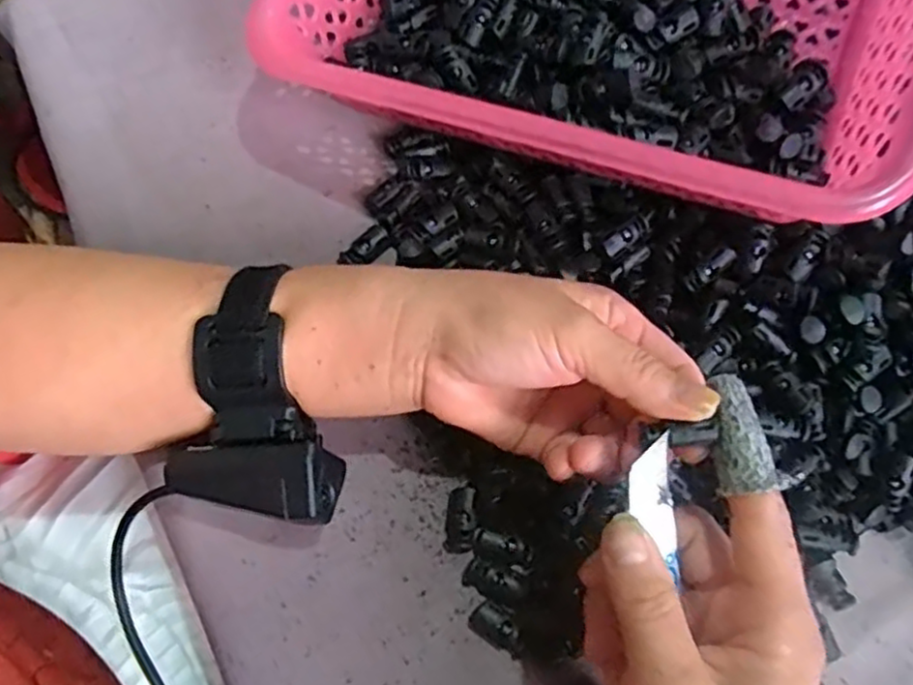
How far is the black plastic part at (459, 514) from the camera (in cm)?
32.3
